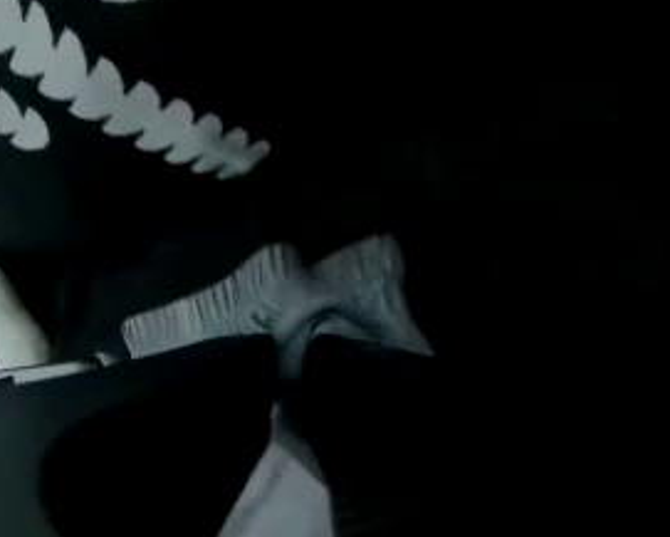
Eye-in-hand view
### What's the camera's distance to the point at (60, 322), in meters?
0.376m.

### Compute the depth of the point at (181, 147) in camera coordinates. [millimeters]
179mm.

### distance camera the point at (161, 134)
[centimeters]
16.8cm.

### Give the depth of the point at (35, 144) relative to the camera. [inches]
6.7in.

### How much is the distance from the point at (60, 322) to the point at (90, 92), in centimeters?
34.5cm.

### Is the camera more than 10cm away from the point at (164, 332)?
Yes.

